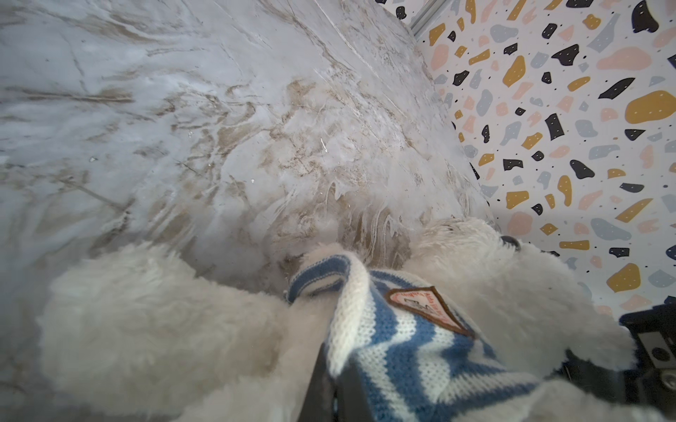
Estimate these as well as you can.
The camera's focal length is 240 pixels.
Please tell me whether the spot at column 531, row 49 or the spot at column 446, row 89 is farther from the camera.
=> spot at column 446, row 89
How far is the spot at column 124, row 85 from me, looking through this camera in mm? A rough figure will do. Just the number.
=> 177
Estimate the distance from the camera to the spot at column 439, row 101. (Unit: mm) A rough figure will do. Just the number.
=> 622
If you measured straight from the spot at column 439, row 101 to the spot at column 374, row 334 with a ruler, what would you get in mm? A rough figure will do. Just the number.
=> 684
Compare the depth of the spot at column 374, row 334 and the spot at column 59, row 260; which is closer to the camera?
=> spot at column 374, row 334
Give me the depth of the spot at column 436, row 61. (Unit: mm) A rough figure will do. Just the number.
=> 706
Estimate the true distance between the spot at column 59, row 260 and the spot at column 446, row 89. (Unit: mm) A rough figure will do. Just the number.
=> 838
